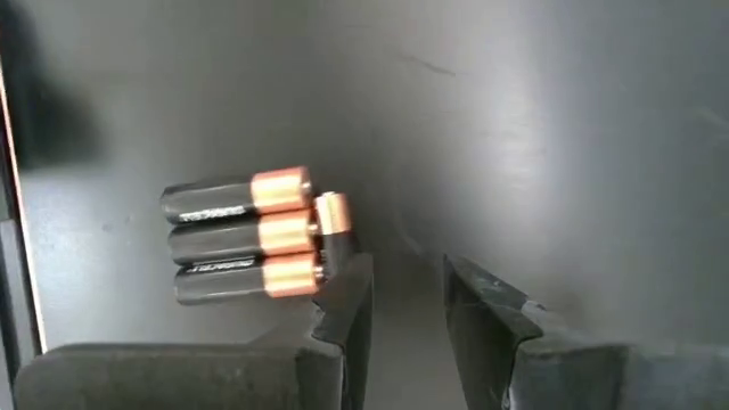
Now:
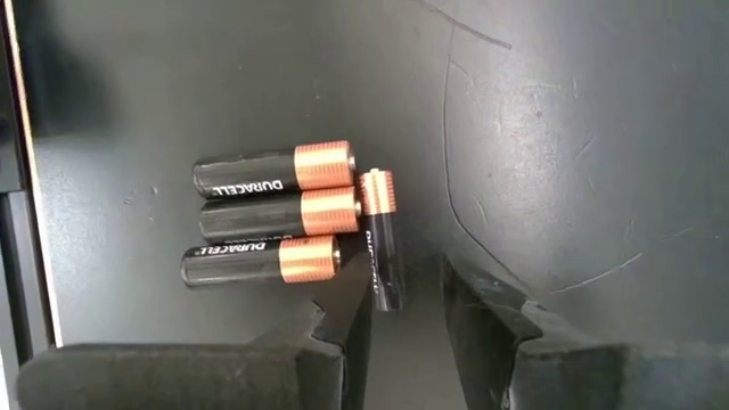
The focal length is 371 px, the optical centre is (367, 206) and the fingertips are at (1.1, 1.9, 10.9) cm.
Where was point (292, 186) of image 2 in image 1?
[251, 210]
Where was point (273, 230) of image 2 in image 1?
[239, 251]
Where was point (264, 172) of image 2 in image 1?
[226, 199]
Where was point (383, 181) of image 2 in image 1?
[336, 204]
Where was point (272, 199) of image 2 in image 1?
[235, 223]
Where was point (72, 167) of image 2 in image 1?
[56, 197]
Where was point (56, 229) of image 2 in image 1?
[42, 255]
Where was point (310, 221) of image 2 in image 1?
[269, 243]
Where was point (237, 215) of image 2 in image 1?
[203, 239]
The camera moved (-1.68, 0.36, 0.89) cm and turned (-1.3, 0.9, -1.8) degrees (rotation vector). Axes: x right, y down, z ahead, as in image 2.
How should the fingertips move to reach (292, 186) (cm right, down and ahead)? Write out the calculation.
Same point in image 1: (251, 210)
Lens distortion: small
Corrected for the turn = (251, 210) rotated by (1.3, -0.9, 1.8) degrees = (245, 198)
Parallax in x = 245 - 292 = -47 px
Pixels from centre = 245 - 367 = -122 px
Depth = (focal length × move right - pixels from centre × move ahead) / parallax = (371 × (-1.68) - (-122) × 0.89) / (-47) = (-623.28 - (-108.58)) / (-47) = -514.7 / (-47) = 11.0 cm
Right of the camera = (x - centre x) × depth / focal length = (292 - 367) × 11.0 / 371 = -2.2 cm
Down from the camera = (y - centre y) × depth / focal length = (186 - 206) × 11.0 / 371 = -0.6 cm
Offset = (right, down, depth) - fingertips = (-2.2, -0.6, 11.0) - (1.1, 1.9, 10.9) = (-3.3, -2.5, 0.1) cm
Between the fingers? no
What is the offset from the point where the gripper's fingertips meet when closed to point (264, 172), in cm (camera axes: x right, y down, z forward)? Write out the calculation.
Same point in image 1: (226, 199)
Lens distortion: small
Corrected for the turn = (226, 199) rotated by (1.3, -0.9, 1.8) degrees = (220, 186)
Parallax in x = 220 - 264 = -44 px
Pixels from centre = 220 - 367 = -147 px
Depth = (focal length × move right - pixels from centre × move ahead) / parallax = (371 × (-1.68) - (-147) × 0.89) / (-44) = (-623.28 - (-130.83)) / (-44) = -492.45 / (-44) = 11.2 cm
Right of the camera = (x - centre x) × depth / focal length = (264 - 367) × 11.2 / 371 = -3.1 cm
Down from the camera = (y - centre y) × depth / focal length = (172 - 206) × 11.2 / 371 = -1.0 cm
Offset = (right, down, depth) - fingertips = (-3.1, -1.0, 11.2) - (1.1, 1.9, 10.9) = (-4.2, -2.9, 0.3) cm
Between the fingers? no
